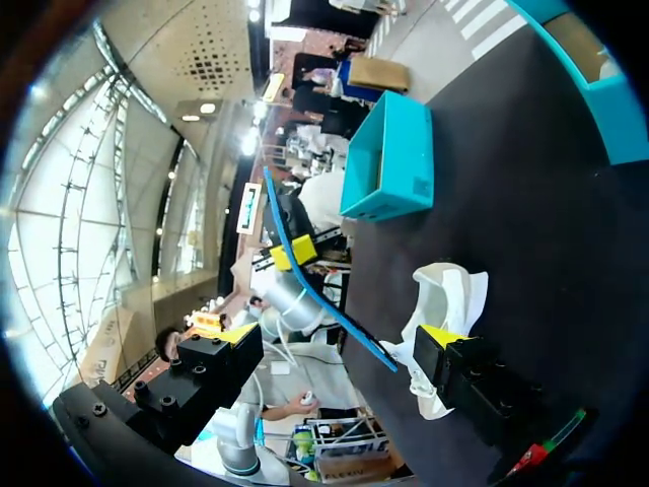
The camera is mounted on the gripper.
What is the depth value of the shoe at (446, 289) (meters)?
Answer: Roughly 0.27 metres
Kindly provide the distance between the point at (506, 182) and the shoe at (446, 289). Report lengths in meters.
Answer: Roughly 0.21 metres
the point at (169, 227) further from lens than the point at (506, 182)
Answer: Yes
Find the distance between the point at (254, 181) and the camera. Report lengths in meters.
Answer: Roughly 6.13 metres
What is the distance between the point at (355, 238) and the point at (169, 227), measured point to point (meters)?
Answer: Roughly 6.15 metres
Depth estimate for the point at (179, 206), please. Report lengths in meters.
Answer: Roughly 4.95 metres
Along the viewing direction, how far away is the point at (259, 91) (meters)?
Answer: Roughly 4.68 metres
